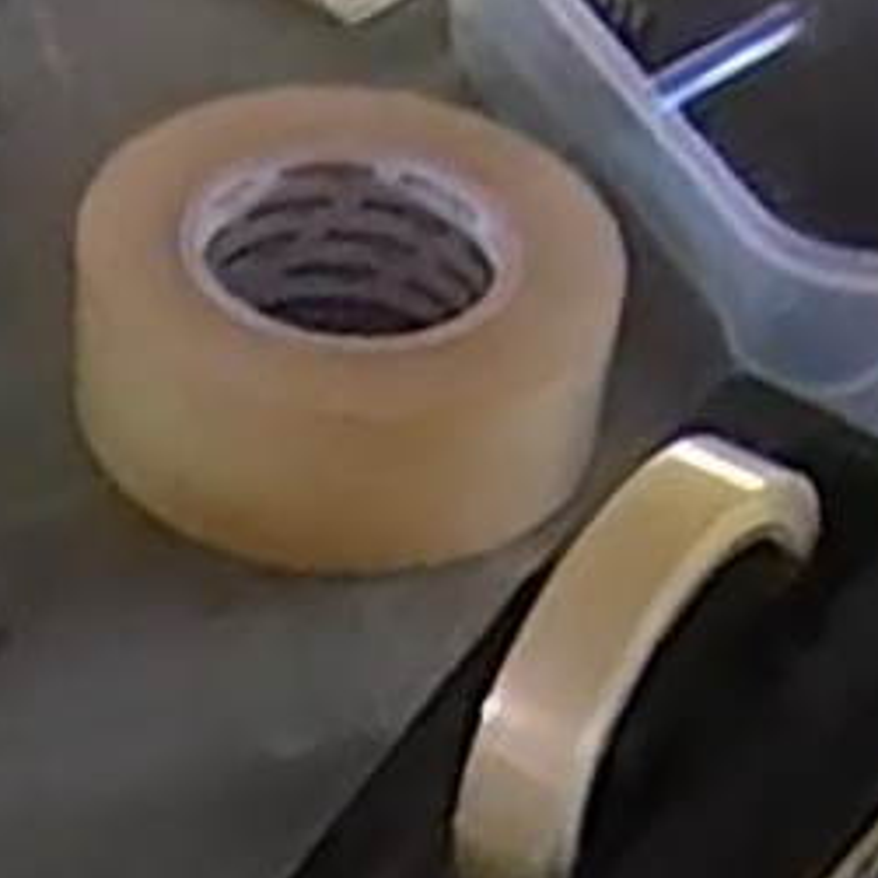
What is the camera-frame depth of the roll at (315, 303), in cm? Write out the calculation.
Edge pixels: (71, 328), (621, 328)
Actual size across the line of sight: about 13.9 cm
Size in pixels = 621 - 71 = 550 px
Focal length: about 2620 px
Distance from the camera = focal length * actual size / size in pixels = 2620 * 13.9 / 550 = 66.2 cm
